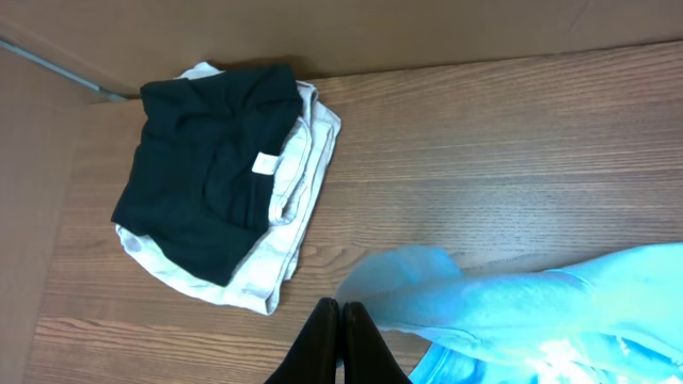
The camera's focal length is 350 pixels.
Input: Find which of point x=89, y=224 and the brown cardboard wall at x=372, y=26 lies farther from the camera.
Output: point x=89, y=224
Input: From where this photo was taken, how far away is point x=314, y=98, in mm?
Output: 459 mm
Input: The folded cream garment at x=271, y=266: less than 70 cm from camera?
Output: yes
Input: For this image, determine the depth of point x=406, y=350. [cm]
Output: 40.8 cm
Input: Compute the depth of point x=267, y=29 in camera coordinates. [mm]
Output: 416 mm
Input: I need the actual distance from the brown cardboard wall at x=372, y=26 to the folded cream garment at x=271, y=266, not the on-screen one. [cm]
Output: 30.4 cm
